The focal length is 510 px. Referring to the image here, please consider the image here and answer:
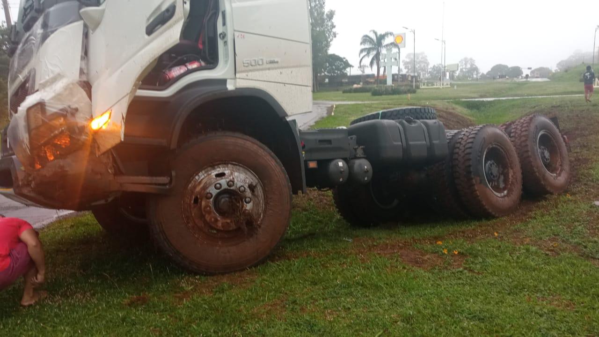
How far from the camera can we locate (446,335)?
3.01m

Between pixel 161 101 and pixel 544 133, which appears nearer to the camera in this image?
pixel 161 101

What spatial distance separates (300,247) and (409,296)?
1.67 meters

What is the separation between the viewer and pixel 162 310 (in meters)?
3.46

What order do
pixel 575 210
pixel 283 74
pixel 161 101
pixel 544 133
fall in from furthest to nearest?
pixel 544 133 > pixel 575 210 > pixel 283 74 > pixel 161 101

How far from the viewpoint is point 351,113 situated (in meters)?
18.7

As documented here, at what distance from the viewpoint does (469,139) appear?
6102mm

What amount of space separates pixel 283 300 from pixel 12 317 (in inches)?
72.7

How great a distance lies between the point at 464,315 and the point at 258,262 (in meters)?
1.74

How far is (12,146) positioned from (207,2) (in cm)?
187

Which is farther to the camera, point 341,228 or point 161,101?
point 341,228

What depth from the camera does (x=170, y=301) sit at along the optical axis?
360 centimetres

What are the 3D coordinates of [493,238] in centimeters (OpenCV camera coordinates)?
(192, 70, 504)

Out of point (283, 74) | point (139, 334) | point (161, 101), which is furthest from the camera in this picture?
point (283, 74)

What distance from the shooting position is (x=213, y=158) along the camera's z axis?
4.03 m

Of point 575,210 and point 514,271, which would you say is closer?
point 514,271

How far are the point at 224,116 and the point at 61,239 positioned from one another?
9.72ft

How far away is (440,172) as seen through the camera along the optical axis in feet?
19.9

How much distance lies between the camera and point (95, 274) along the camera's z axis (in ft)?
14.4

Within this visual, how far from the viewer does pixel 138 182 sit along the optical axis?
3.75 m

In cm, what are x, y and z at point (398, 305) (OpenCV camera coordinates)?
(67, 93, 343)

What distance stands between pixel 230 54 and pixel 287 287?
6.25 feet

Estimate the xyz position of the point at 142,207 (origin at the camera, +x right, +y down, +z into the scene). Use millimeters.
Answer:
(-1521, 373, 4895)
